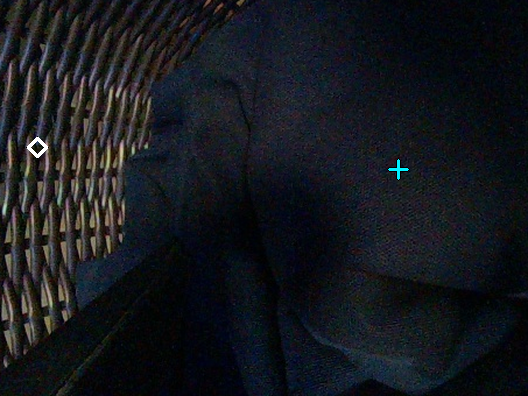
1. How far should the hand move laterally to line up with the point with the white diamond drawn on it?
Left by 135 millimeters.
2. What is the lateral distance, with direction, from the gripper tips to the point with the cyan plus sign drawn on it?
Right by 11 millimeters.
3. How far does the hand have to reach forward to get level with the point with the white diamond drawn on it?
~96 millimeters.
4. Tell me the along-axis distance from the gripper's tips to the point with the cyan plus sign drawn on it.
~32 millimeters.
